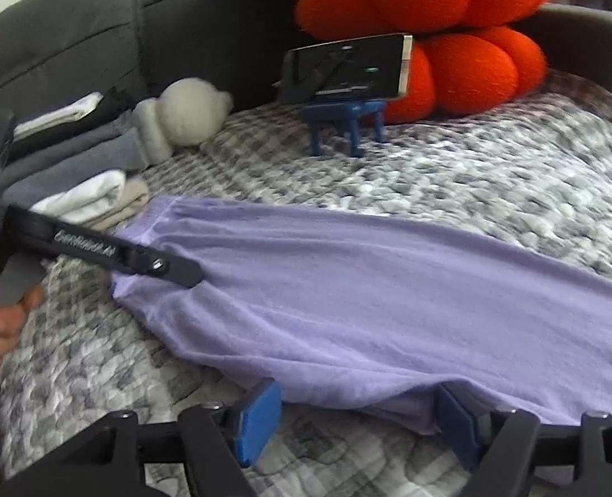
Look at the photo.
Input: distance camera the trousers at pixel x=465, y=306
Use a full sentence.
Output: The trousers at pixel x=465, y=306 appear at a camera distance of 19.8cm.
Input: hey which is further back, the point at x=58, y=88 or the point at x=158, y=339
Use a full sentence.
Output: Looking at the point at x=58, y=88 and the point at x=158, y=339, the one further back is the point at x=58, y=88.
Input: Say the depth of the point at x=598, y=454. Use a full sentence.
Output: The scene depth at the point at x=598, y=454 is 5.6cm.
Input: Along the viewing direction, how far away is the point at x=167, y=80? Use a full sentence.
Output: The depth of the point at x=167, y=80 is 69.5cm.
